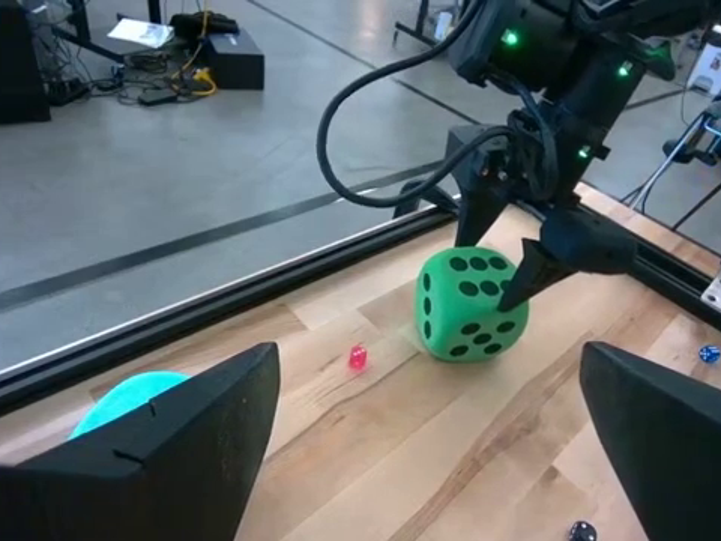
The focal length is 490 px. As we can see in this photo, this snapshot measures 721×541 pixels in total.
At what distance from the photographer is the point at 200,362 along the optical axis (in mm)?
402

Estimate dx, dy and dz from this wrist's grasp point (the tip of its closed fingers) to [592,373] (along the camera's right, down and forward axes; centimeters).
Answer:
(3.2, 0.2, -1.0)

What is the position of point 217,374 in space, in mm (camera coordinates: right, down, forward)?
(-25, 18, 87)

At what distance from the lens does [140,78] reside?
285.7 centimetres

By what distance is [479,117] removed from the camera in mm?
3308

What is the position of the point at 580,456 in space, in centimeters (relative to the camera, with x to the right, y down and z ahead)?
(18.0, 15.2, 38.4)

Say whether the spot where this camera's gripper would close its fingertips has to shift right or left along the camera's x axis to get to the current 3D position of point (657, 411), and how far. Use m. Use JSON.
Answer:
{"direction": "right", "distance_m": 0.033}

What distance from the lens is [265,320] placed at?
448mm

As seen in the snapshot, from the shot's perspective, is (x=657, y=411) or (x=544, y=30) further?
(x=544, y=30)

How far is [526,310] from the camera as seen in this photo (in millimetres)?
404

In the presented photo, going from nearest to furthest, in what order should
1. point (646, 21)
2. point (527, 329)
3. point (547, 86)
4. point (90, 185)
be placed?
point (646, 21) → point (547, 86) → point (527, 329) → point (90, 185)

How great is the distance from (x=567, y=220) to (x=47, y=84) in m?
2.875

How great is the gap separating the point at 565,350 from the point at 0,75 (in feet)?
8.549

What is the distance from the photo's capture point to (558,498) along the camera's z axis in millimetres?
353

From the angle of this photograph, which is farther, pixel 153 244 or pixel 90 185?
pixel 90 185

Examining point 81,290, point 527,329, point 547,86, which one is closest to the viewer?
point 547,86

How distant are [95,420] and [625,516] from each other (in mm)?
365

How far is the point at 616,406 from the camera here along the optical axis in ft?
0.292

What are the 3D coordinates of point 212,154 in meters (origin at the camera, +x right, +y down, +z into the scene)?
(-0.702, -0.555, 2.372)

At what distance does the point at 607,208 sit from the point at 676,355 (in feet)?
0.948

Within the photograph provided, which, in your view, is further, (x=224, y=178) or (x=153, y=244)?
(x=224, y=178)

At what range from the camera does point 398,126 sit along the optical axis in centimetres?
297.0

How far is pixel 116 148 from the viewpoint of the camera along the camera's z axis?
227.8 cm

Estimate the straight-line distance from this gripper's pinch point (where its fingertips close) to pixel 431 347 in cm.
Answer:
33.1

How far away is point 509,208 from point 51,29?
2.796 m

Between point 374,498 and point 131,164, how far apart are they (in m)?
2.199

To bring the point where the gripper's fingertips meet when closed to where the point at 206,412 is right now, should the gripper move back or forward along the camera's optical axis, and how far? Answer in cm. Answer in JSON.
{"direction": "back", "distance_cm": 3.5}
